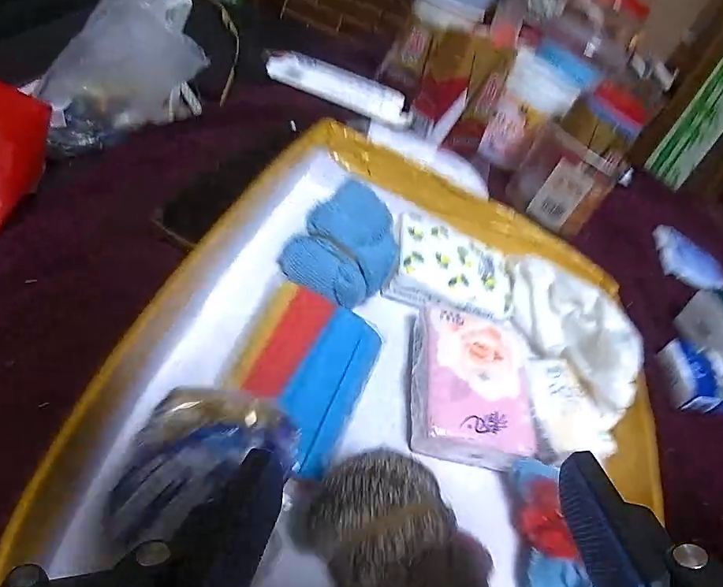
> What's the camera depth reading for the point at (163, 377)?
17.3 cm
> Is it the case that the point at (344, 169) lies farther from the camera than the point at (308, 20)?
Nope
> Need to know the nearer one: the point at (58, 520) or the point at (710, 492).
The point at (58, 520)
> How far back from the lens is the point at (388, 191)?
30.1 cm
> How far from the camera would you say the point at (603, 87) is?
33.9 cm
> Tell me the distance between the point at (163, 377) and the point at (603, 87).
37.9 cm
